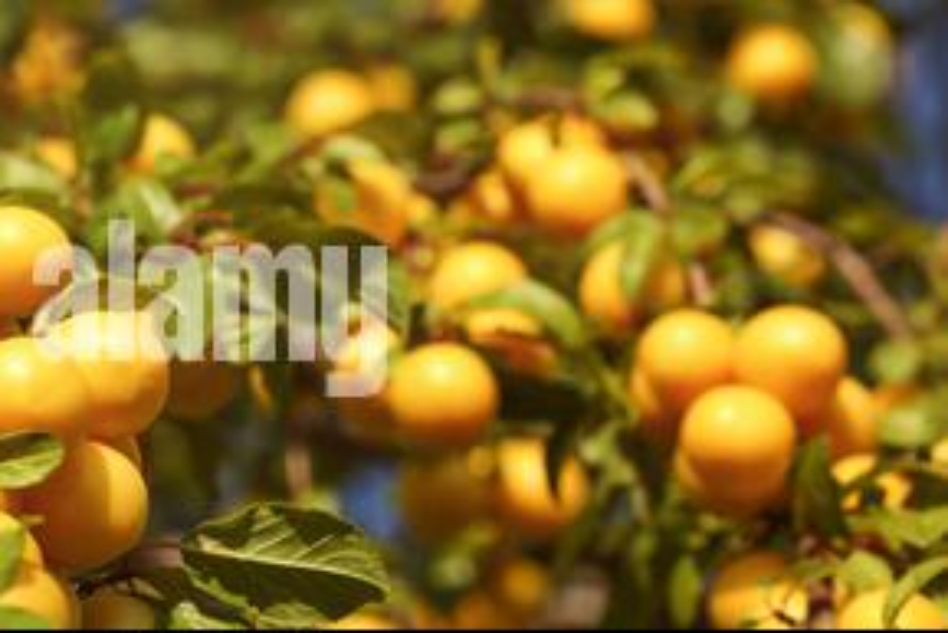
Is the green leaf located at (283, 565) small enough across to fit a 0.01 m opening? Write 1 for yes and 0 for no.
0
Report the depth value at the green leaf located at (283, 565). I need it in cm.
53.2 cm
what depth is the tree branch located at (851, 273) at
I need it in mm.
735 mm
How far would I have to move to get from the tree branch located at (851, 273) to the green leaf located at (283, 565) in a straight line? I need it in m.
0.266 m
